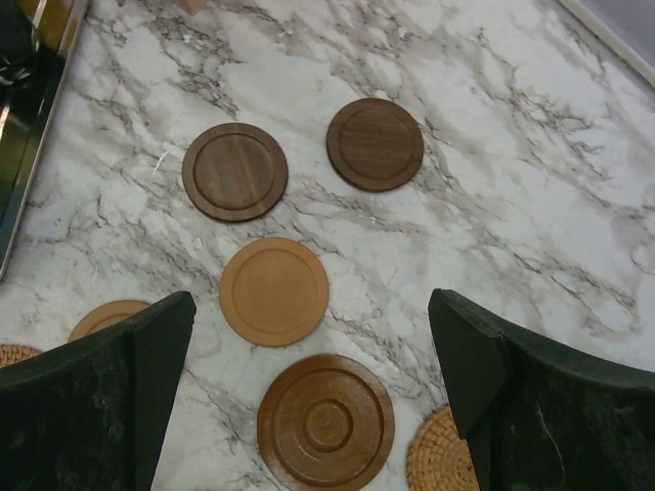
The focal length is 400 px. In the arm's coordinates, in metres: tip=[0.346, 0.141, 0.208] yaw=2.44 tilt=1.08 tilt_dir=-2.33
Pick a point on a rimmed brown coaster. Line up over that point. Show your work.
Rimmed brown coaster: pixel (325, 425)
Spot straight below the gripper: (292, 314)
Offset right in the image ~ 0.027 m
Offset up in the image ~ -0.088 m
Image right, in the arm's axes = (cos(yaw), sin(yaw)) = (cos(2.44), sin(2.44)) = (-0.764, 0.645)
Image up, in the arm's axes = (-sin(yaw), cos(yaw)) = (-0.645, -0.764)
Move = offset right * image right + offset up * image up = 0.027 * (-0.764, 0.645) + (-0.088) * (-0.645, -0.764) = (0.036, 0.085) m
Target = tip + move = (0.346, 0.141) + (0.036, 0.085) = (0.382, 0.226) m
Distance to move = sqrt(0.036**2 + 0.085**2) = 0.092 m
Lined up before moving (within 0.02 m)? 0.092 >= 0.02, so no
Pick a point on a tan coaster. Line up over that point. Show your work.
Tan coaster: pixel (273, 288)
Spot straight below the gripper: (292, 314)
Offset right in the image ~ -0.016 m
Offset up in the image ~ 0.021 m
Image right, in the arm's axes = (cos(yaw), sin(yaw)) = (cos(2.44), sin(2.44)) = (-0.764, 0.645)
Image up, in the arm's axes = (-sin(yaw), cos(yaw)) = (-0.645, -0.764)
Move = offset right * image right + offset up * image up = -0.016 * (-0.764, 0.645) + 0.021 * (-0.645, -0.764) = (-0.001, -0.026) m
Target = tip + move = (0.346, 0.141) + (-0.001, -0.026) = (0.345, 0.115) m
Distance to move = sqrt((-0.001)**2 + (-0.026)**2) = 0.026 m
Lined up before moving (within 0.02 m)? 0.026 >= 0.02, so no
